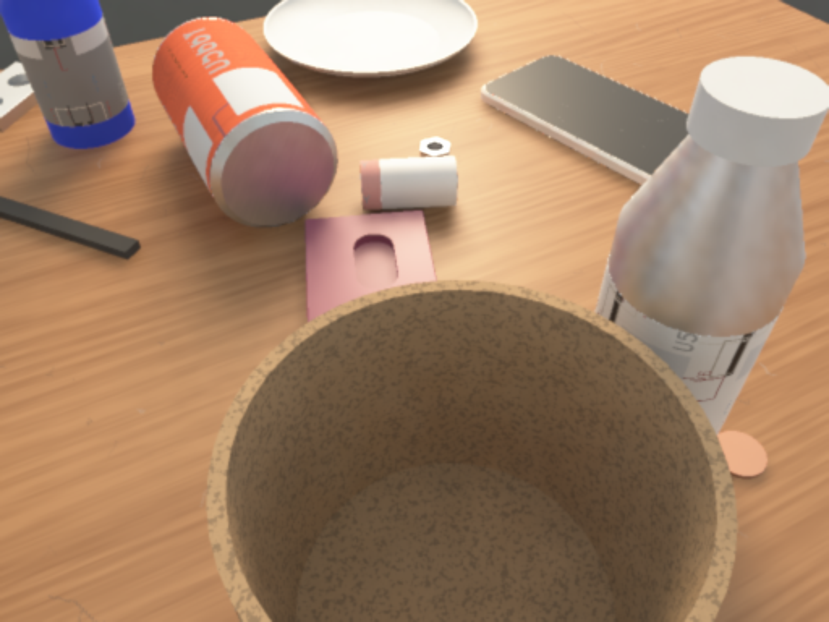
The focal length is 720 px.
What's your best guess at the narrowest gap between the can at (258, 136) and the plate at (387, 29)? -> 1.5 inches
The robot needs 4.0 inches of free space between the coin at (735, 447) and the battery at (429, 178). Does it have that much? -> yes
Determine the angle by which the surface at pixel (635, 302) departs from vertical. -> 1 degree
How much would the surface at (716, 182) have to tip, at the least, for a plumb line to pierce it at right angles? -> 67 degrees
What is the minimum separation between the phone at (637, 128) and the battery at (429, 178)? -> 3.1 inches
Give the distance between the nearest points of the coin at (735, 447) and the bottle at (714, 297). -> 0.2 inches
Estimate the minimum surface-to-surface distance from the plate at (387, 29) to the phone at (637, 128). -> 1.3 inches
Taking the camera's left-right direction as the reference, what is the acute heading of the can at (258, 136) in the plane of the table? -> 62 degrees
